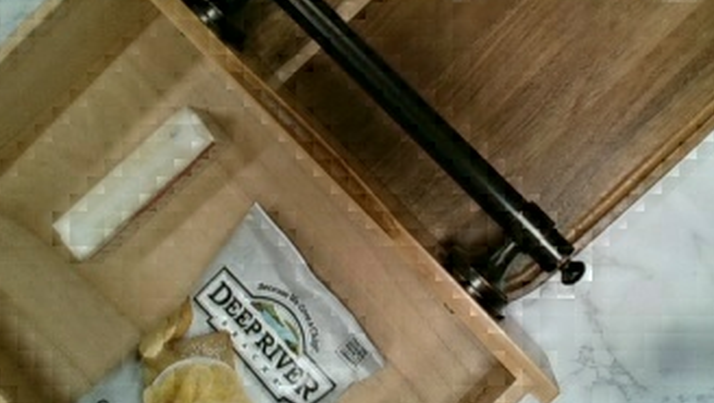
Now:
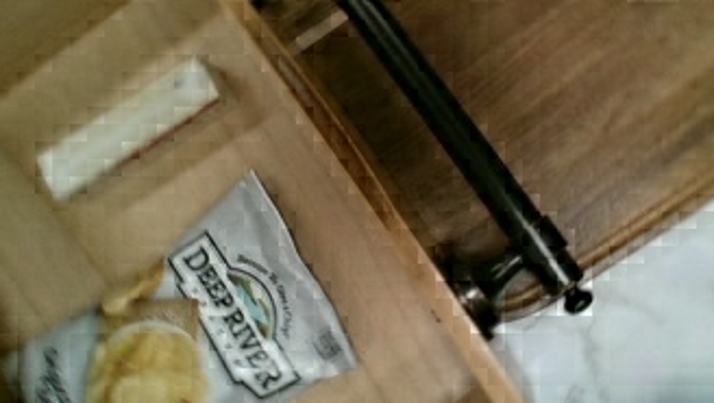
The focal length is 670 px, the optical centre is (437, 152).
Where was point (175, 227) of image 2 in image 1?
[193, 267]
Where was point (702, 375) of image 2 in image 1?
[695, 319]
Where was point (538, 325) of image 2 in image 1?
[542, 298]
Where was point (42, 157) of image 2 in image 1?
[58, 223]
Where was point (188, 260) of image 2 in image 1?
[212, 296]
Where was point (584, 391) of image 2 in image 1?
[593, 348]
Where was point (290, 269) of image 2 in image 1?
[307, 287]
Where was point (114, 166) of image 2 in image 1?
[129, 219]
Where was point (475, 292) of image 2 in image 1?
[480, 281]
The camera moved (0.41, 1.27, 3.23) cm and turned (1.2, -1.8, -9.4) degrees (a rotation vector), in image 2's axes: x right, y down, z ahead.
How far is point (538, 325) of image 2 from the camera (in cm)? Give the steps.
In image 1: (542, 298)
Lens distortion: small
Corrected for the turn = (542, 298) rotated by (-1.2, 1.8, 9.4) degrees = (537, 331)
Disparity in y = 331 − 325 = 6 px, too small to triangulate
Estimated depth ≈ 41.6 cm
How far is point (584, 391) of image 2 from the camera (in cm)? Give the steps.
In image 1: (593, 348)
Lens distortion: small
Corrected for the turn = (593, 348) rotated by (-1.2, 1.8, 9.4) degrees = (581, 390)
Disparity in x = 581 − 584 = -3 px, too small to triangulate
Estimated depth ≈ 40.9 cm
